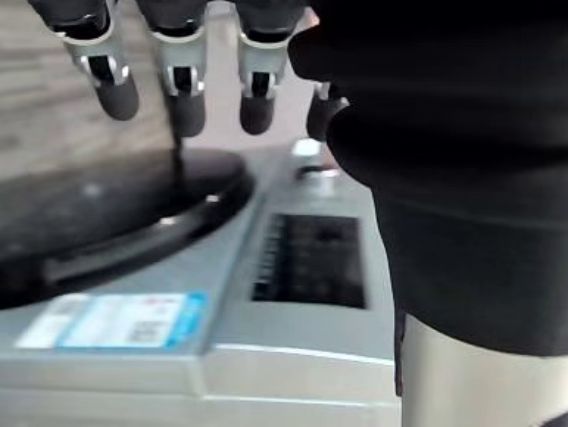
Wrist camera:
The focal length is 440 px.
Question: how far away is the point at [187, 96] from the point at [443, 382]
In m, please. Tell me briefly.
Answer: Somewhere around 0.143 meters.

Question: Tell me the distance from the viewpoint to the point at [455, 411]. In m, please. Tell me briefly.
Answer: Approximately 0.066 meters.

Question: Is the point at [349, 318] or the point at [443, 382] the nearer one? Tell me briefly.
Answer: Looks like the point at [443, 382].

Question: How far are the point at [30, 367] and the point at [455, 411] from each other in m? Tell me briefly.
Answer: It comes to 0.276 meters.

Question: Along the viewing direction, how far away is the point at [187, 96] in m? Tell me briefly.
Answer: The camera is 0.174 meters from the point at [187, 96].

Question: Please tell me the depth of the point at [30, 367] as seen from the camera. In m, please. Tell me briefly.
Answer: The point at [30, 367] sits about 0.262 meters away.

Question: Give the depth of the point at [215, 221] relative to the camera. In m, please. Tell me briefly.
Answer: The point at [215, 221] sits about 0.406 meters away.

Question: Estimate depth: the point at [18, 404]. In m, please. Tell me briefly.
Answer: Looks like 0.268 meters.

